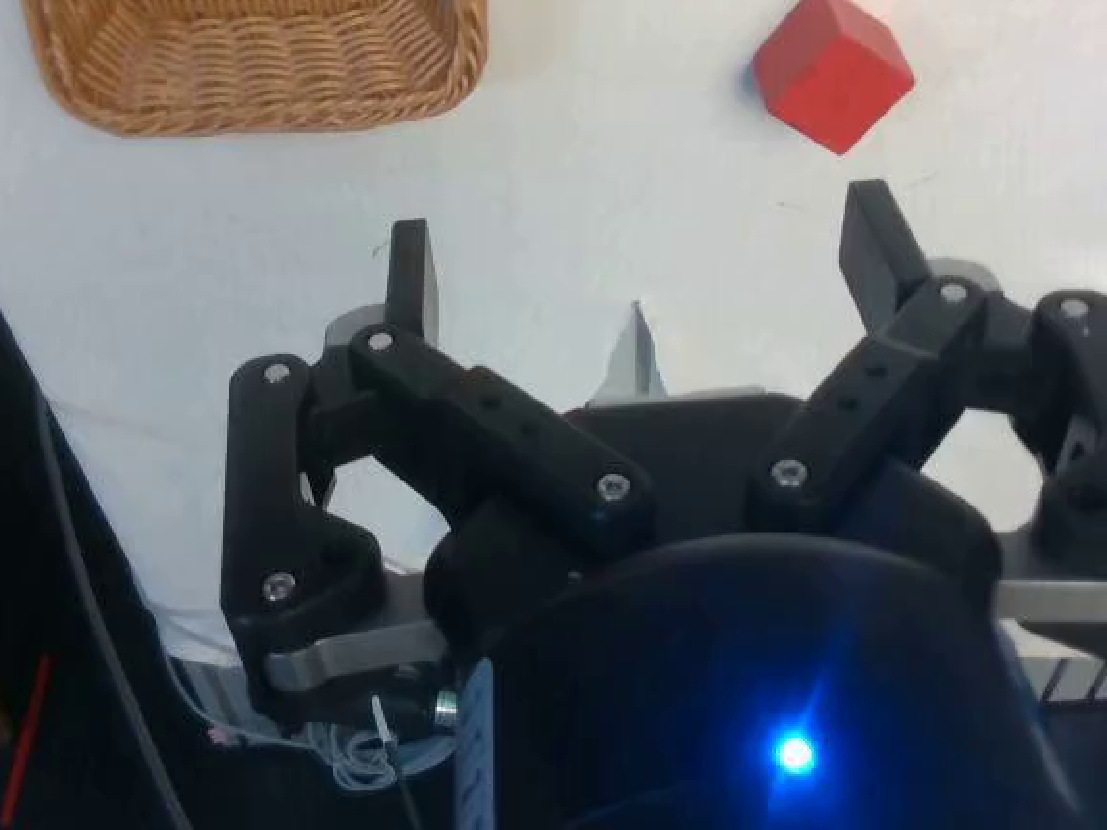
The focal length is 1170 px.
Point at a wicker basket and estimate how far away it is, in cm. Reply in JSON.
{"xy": [185, 20], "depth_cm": 54.8}
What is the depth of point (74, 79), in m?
0.51
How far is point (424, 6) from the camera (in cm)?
53.2
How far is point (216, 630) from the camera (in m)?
0.94
